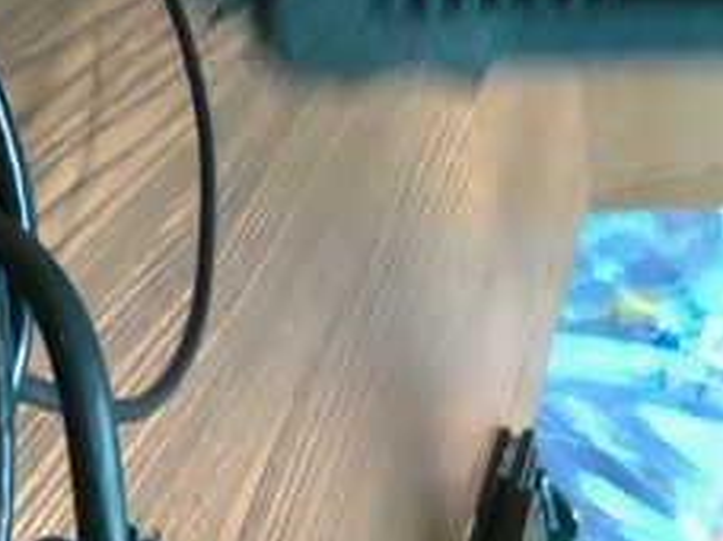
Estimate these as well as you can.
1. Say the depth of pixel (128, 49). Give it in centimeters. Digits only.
27.6
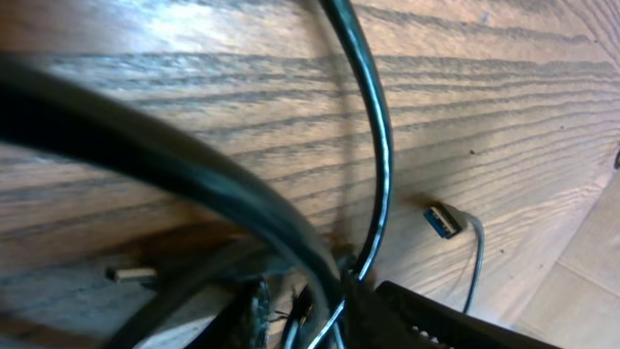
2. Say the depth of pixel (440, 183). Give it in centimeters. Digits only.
14.3
